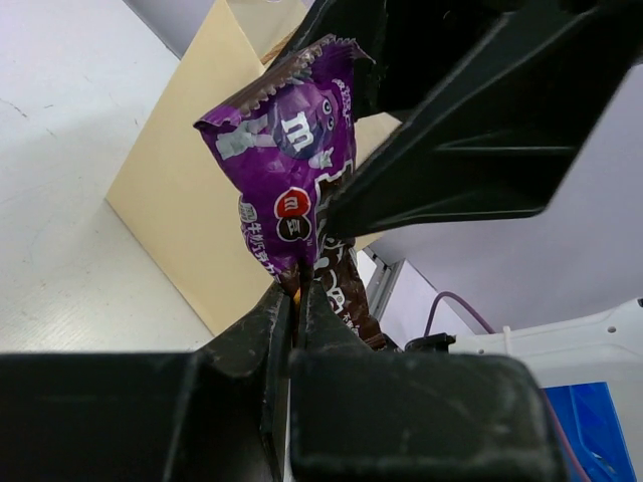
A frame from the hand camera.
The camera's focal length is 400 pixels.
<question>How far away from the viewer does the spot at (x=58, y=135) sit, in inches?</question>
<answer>17.4 in</answer>
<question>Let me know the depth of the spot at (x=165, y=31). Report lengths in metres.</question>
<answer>0.673 m</answer>
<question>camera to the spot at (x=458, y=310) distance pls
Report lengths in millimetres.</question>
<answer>775 mm</answer>
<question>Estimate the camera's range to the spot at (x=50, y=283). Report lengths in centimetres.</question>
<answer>36.7 cm</answer>
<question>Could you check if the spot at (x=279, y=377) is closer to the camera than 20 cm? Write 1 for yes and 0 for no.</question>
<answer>1</answer>
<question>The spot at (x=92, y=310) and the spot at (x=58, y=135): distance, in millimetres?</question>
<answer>212 mm</answer>
